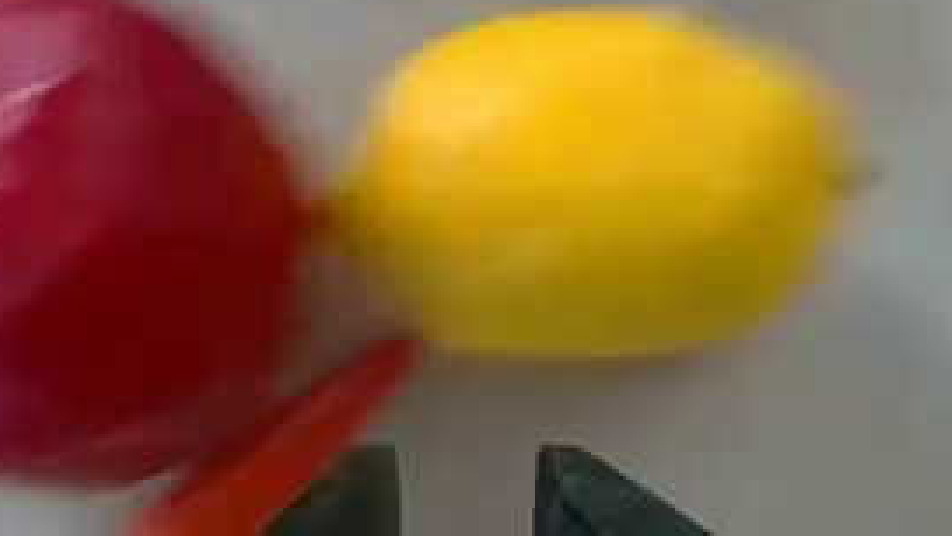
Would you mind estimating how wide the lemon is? 45 mm
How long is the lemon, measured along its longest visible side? 68 mm
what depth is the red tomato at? 124 mm
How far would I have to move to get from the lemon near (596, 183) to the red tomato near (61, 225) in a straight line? 63 mm
